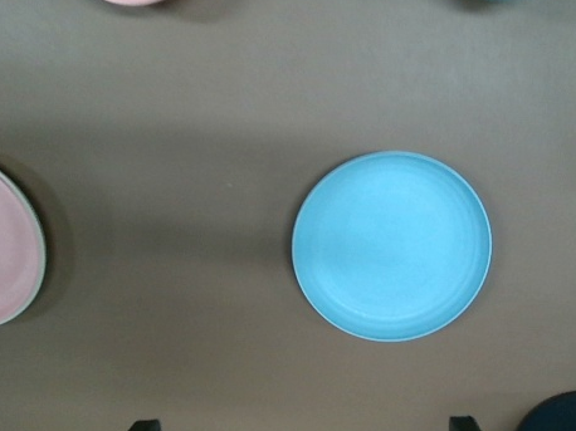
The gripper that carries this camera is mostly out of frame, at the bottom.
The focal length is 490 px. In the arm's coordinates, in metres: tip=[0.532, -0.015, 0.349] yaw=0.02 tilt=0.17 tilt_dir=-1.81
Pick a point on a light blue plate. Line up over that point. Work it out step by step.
Light blue plate: pixel (391, 245)
Going straight down, the gripper lands at: (341, 210)
Offset right in the picture: about 0.052 m
Offset up in the picture: about -0.039 m
Picture right, in the arm's axes = (cos(yaw), sin(yaw)) = (cos(0.02), sin(0.02)) = (1.000, 0.020)
Picture up, in the arm's axes = (-sin(yaw), cos(yaw)) = (-0.020, 1.000)
Move = offset right * picture right + offset up * picture up = 0.052 * (1.000, 0.020) + (-0.039) * (-0.020, 1.000) = (0.053, -0.038) m
New position = tip + move = (0.532, -0.015) + (0.053, -0.038) = (0.585, -0.053) m
Distance to move = sqrt(0.053^2 + (-0.038)^2) = 0.065 m
Lined up before moving (within 0.02 m)? 0.065 >= 0.02, so no
